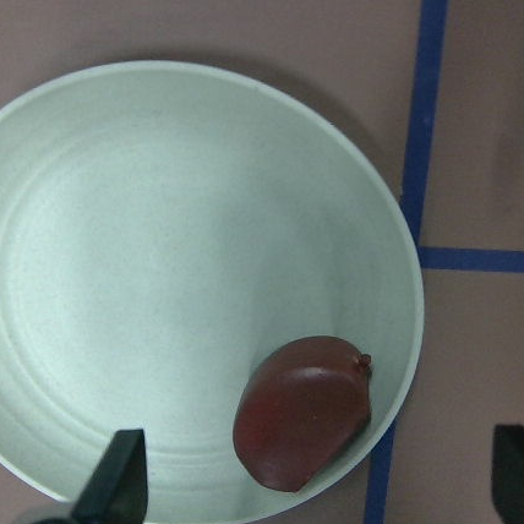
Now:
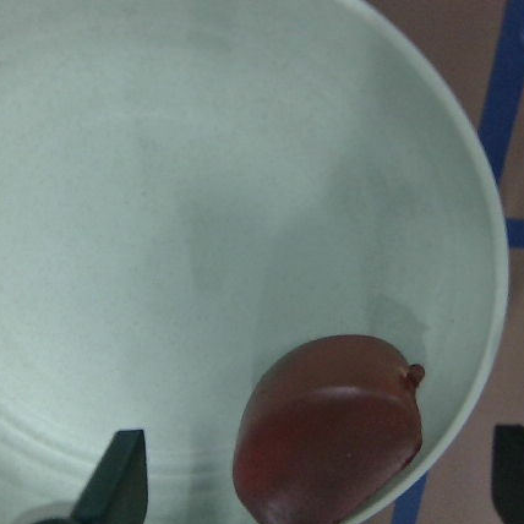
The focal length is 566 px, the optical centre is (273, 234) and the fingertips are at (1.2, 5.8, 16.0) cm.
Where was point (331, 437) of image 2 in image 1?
[303, 405]
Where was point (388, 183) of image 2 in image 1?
[339, 223]
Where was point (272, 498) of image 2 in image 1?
[262, 456]
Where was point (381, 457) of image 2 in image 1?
[340, 420]
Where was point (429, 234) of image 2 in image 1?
[369, 259]
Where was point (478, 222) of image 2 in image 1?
[400, 250]
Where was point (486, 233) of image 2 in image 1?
[403, 255]
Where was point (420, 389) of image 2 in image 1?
[373, 375]
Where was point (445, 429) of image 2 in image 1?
[391, 402]
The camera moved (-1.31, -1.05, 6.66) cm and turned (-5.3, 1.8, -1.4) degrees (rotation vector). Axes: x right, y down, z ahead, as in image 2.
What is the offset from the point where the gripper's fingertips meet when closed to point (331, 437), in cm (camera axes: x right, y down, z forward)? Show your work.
In image 1: (303, 405)
Lens distortion: small
Corrected for the turn = (303, 405) rotated by (5.3, -1.8, 1.4) degrees = (281, 350)
Disparity in y = 350 - 437 = -87 px
Pixels from centre = 350 - 234 = 116 px
Depth = (focal length * move down - pixels from centre * move ahead) / disparity = (566 * (-1.05) - 116 * 6.66) / (-87) = (-594.3 - 772.56) / (-87) = -1366.86 / (-87) = 15.7 cm
Right of the camera = (x - centre x) * depth / focal length = (331 - 273) * 15.7 / 566 = 1.6 cm
Down from the camera = (y - centre y) * depth / focal length = (437 - 234) * 15.7 / 566 = 5.6 cm
Offset = (right, down, depth) - fingertips = (1.6, 5.6, 15.7) - (1.2, 5.8, 16.0) = (0.4, -0.2, -0.3) cm
Between the fingers? yes
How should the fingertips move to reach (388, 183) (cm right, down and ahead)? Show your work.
In image 1: (339, 223)
Lens distortion: small
Corrected for the turn = (339, 223) rotated by (5.3, -1.8, 1.4) degrees = (322, 172)
Disparity in x = 322 - 388 = -66 px
Pixels from centre = 322 - 273 = 49 px
Depth = (focal length * move right - pixels from centre * move ahead) / disparity = (566 * (-1.31) - 49 * 6.66) / (-66) = (-741.46 - 326.34) / (-66) = -1067.8 / (-66) = 16.2 cm
Right of the camera = (x - centre x) * depth / focal length = (388 - 273) * 16.2 / 566 = 3.3 cm
Down from the camera = (y - centre y) * depth / focal length = (183 - 234) * 16.2 / 566 = -1.5 cm
Offset = (right, down, depth) - fingertips = (3.3, -1.5, 16.2) - (1.2, 5.8, 16.0) = (2.1, -7.3, 0.2) cm
Between the fingers? no
